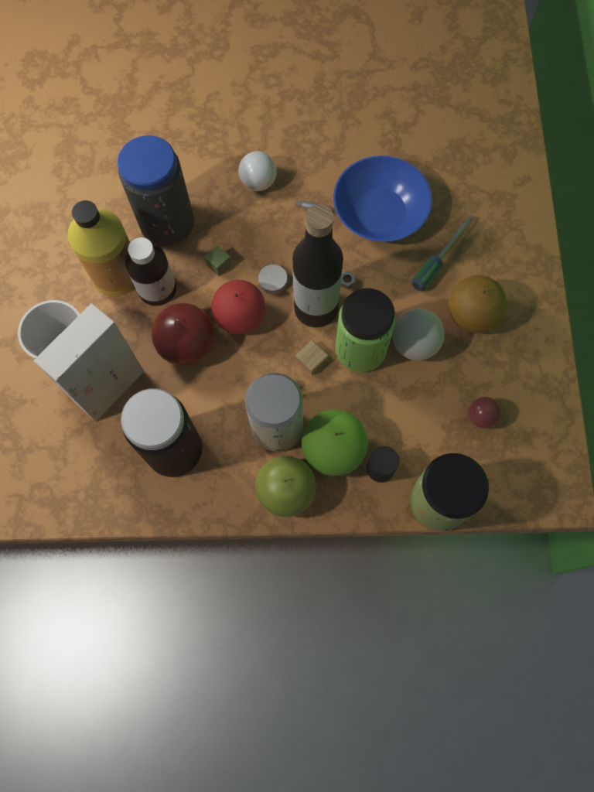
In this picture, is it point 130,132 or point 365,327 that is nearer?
point 365,327

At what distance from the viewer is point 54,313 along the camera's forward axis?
93.5 cm

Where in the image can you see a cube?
(218, 261)

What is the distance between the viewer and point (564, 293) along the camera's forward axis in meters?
1.020

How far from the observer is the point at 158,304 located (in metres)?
1.016

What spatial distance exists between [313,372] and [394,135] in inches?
15.27

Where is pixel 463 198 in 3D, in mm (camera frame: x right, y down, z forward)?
(236, -280, 1066)

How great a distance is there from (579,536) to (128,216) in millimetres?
959

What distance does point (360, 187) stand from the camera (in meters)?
1.063

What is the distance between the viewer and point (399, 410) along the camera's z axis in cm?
97.2

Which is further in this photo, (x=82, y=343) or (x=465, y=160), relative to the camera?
(x=465, y=160)

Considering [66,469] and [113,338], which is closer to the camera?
[113,338]

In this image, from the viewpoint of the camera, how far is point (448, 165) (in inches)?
42.63

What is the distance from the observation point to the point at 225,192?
42.24 inches

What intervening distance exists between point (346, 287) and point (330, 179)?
17.4cm

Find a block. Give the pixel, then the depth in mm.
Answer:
[312, 357], 978 mm

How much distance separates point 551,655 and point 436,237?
2.940 feet

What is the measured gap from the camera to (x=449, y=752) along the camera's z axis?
1.421m

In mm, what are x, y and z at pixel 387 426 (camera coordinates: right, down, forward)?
(117, 39, 966)
